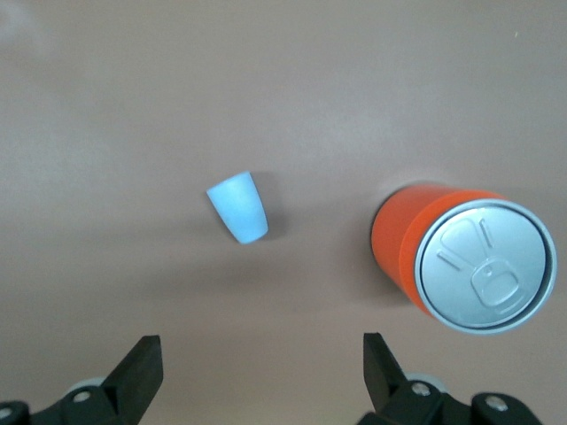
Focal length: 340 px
the cup located at (237, 208) camera depth: 21.2 in
the spot at pixel (18, 191) camera depth: 24.3 in
the spot at pixel (300, 162) camera depth: 23.4 in
the spot at pixel (470, 266) camera depth: 15.8 in
the spot at pixel (346, 259) camera depth: 24.2 in
the spot at pixel (151, 398) camera depth: 5.8 in
the spot at pixel (186, 141) observed depth: 23.4 in
distance from camera to the spot at pixel (33, 336): 25.7 in
